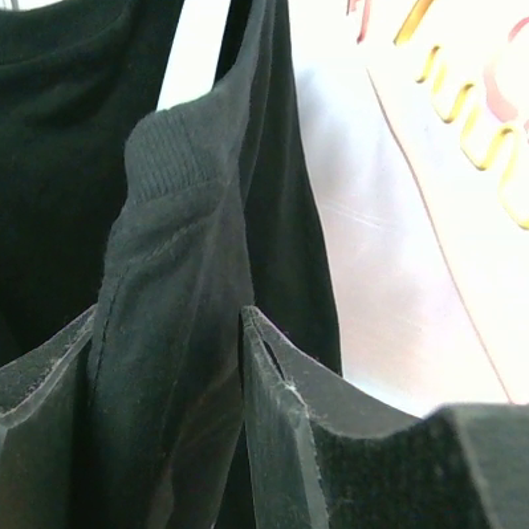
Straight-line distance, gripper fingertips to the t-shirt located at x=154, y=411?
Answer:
4.4 cm in a straight line.
